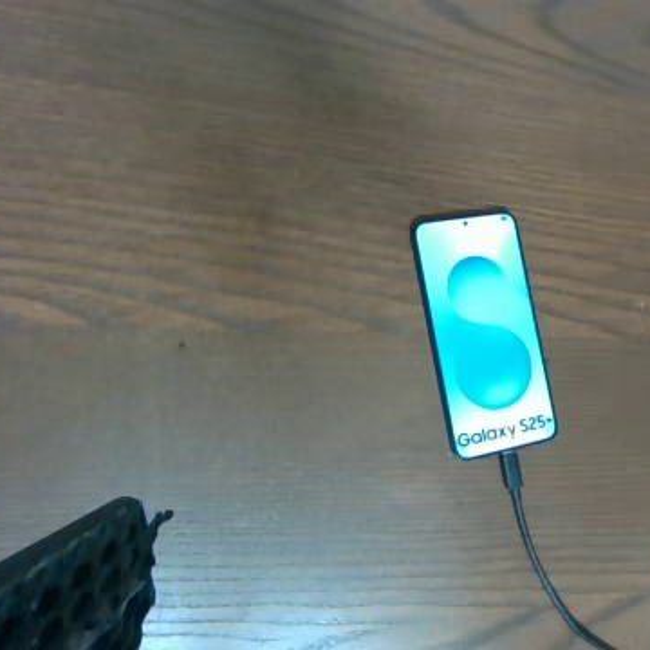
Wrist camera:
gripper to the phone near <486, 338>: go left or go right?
Right.
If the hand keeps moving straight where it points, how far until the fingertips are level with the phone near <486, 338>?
27.3 cm.
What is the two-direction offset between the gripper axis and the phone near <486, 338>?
Right by 4.7 cm / down by 10.6 cm.
